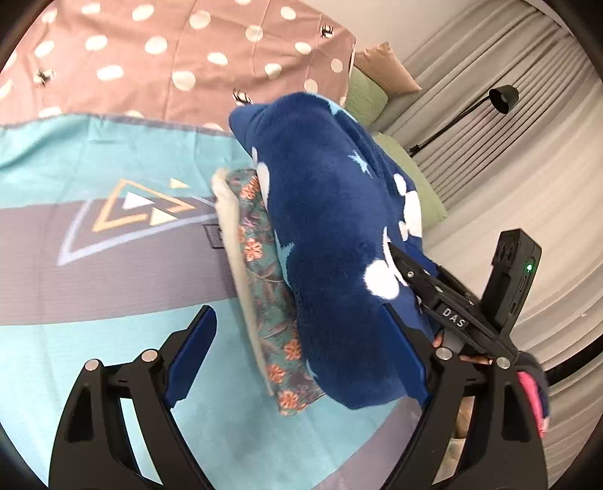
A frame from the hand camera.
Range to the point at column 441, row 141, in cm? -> 89.6 cm
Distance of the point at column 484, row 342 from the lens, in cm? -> 9.4 cm
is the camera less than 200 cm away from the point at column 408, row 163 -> yep
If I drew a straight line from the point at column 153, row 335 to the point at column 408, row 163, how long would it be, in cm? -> 111.6 cm
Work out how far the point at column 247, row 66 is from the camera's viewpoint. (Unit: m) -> 0.523 m
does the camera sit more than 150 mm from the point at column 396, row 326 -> nope
